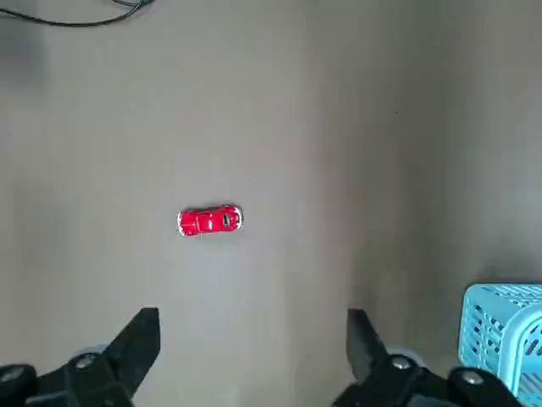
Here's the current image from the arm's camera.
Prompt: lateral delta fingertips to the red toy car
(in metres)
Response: 0.084 left

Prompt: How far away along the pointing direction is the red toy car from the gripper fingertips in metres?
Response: 0.432

